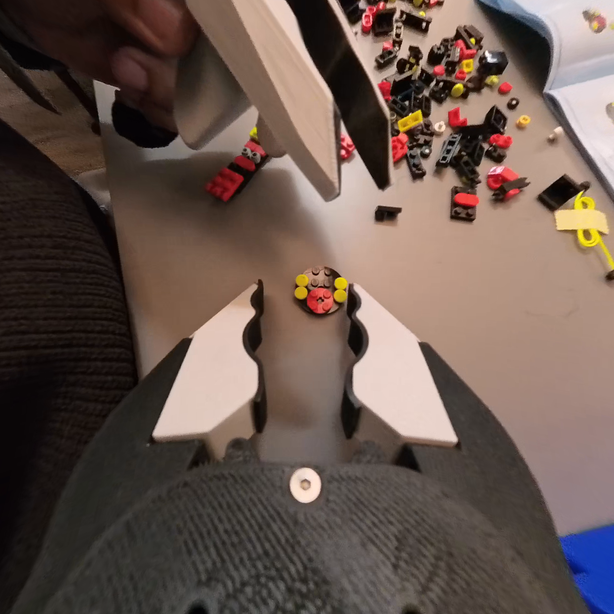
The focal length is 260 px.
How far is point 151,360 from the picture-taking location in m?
0.155

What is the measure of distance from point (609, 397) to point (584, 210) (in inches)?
4.86

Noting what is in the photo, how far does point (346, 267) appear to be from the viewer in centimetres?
17.0

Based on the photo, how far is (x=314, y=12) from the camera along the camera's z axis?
0.099 meters

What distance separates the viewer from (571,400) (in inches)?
5.90

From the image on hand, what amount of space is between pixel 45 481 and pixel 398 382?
0.153 meters

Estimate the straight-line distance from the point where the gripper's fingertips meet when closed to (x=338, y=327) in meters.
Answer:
0.034

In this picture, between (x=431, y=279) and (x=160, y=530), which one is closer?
(x=160, y=530)

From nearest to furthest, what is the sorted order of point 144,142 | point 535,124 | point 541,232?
point 144,142 → point 541,232 → point 535,124

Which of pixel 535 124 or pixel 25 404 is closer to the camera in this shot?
pixel 25 404

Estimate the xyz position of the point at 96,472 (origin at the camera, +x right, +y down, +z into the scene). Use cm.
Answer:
(-4.5, 3.5, 5.5)

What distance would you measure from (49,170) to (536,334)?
1.012ft

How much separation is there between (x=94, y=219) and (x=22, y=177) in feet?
0.120

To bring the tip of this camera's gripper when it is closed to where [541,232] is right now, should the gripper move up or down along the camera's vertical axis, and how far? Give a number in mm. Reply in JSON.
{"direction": "up", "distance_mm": 37}

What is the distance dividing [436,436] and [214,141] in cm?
22.8

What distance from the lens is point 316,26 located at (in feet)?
0.330

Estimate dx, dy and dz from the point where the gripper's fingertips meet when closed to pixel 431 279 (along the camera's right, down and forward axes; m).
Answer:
(0.082, -0.003, 0.016)

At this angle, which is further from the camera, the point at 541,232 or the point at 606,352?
the point at 541,232

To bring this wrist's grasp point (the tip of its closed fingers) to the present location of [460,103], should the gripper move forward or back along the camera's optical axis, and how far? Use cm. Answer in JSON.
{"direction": "forward", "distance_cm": 5.2}

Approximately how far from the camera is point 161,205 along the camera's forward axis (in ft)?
0.594

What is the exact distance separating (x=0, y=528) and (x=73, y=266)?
11.2 centimetres

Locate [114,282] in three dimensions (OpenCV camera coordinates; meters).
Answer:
(-0.110, -0.014, 0.147)

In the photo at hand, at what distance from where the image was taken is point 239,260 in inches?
6.74

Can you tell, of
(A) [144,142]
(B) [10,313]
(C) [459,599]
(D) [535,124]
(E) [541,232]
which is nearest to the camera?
(C) [459,599]

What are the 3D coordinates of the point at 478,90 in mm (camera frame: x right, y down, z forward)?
(138, -174, 208)

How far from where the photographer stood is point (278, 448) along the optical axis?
0.470ft

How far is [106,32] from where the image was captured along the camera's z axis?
0.119 metres
